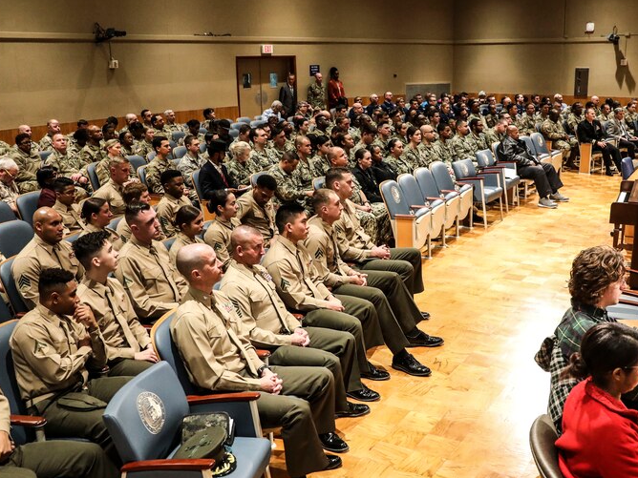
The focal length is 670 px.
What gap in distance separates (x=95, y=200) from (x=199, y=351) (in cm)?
188

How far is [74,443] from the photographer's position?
2777 millimetres

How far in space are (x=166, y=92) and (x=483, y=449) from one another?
9.84m

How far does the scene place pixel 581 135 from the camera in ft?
39.0

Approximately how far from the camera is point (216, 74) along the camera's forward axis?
12754 mm

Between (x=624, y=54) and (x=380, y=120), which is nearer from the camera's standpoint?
(x=380, y=120)

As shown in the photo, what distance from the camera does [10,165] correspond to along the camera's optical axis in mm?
6393

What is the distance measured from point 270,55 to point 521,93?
7806 mm

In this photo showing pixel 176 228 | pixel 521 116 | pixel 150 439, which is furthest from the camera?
pixel 521 116

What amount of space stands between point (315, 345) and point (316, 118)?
6.46m

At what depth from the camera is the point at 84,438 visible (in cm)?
297

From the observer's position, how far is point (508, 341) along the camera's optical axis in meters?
4.81

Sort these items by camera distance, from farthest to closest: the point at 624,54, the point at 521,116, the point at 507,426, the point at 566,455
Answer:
the point at 624,54 → the point at 521,116 → the point at 507,426 → the point at 566,455

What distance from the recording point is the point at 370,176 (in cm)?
750

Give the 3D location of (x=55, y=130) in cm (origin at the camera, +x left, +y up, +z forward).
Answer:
(304, 126, 801)

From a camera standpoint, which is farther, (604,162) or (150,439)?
(604,162)

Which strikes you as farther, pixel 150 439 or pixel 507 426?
pixel 507 426

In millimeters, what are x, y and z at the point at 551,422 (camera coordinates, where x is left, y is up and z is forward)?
(-803, -633, 2245)

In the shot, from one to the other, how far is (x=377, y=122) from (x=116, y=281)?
24.8 ft

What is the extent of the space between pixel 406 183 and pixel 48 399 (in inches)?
172

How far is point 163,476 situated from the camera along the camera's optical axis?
2.46m

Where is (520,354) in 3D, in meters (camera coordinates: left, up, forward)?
(-1.41, -0.81, 4.59)

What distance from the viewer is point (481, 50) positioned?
61.3ft
